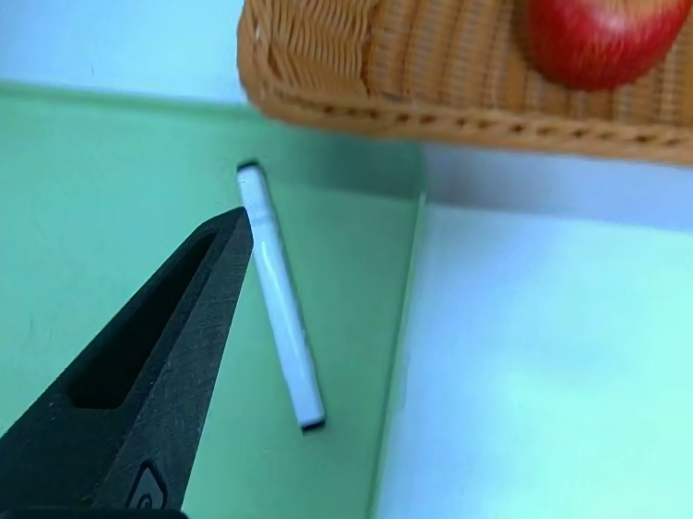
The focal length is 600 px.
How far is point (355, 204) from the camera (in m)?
0.34
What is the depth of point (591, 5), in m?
0.27
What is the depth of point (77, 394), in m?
0.07
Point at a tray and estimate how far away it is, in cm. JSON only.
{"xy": [15, 285], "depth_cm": 35.6}
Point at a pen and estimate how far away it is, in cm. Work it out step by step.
Location: (280, 305)
Edges: (246, 164), (313, 429)
Apparent size = sqrt((313 - 246)^2 + (429 - 164)^2) = 273 px
Actual size: about 15.0 cm
Distance from the camera = focal length * actual size / apparent size = 600 * 15.0 / 273 = 33.0 cm
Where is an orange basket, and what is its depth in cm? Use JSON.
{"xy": [385, 37], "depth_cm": 35.1}
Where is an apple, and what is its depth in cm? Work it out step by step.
Location: (611, 3)
Edges: (528, 4), (692, 4)
Apparent size = 692 - 528 = 164 px
Actual size: about 7.4 cm
Distance from the camera = focal length * actual size / apparent size = 600 * 7.4 / 164 = 27.1 cm
